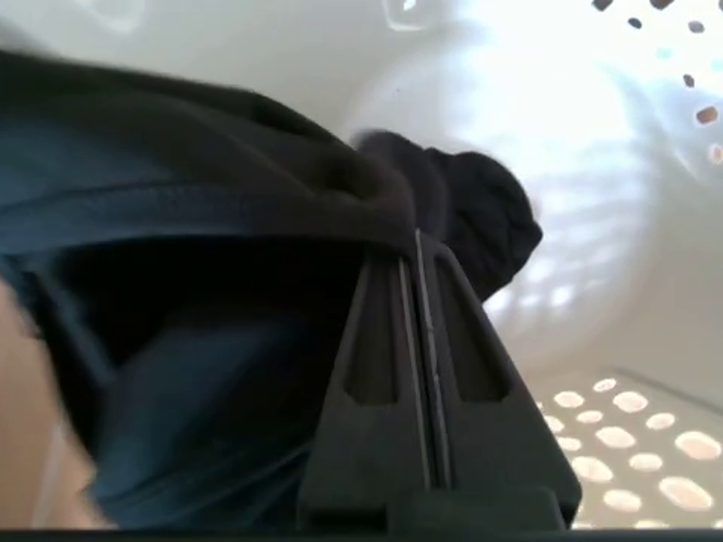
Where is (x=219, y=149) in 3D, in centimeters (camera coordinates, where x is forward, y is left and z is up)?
(12.8, 3.7, 3.2)

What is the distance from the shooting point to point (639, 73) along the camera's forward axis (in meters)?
0.398

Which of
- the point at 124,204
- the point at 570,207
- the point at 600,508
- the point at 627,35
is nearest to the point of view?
the point at 124,204

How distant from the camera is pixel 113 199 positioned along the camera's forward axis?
0.120 metres

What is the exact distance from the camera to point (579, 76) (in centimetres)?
42.3

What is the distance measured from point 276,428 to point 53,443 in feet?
1.512

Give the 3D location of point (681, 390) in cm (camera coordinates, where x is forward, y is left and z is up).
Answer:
(31.8, -21.3, -8.0)

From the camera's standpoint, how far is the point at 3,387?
477 mm

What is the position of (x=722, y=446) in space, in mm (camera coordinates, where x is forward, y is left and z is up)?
(259, -197, -96)

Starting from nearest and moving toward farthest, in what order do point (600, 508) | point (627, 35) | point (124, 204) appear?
1. point (124, 204)
2. point (600, 508)
3. point (627, 35)

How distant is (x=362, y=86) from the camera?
458 mm

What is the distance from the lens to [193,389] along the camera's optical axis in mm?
132

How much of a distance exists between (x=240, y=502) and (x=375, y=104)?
397 mm

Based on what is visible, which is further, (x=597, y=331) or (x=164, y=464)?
(x=597, y=331)

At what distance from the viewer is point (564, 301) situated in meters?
0.445

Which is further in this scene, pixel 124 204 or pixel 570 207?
pixel 570 207

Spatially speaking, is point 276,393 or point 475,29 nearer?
point 276,393

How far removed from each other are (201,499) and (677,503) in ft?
0.736

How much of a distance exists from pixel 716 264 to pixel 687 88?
0.460 feet

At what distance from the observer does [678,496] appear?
23.5cm

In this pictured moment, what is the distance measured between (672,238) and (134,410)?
42.1cm

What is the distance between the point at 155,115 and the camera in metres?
0.131

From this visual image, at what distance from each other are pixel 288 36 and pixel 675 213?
1.245 feet
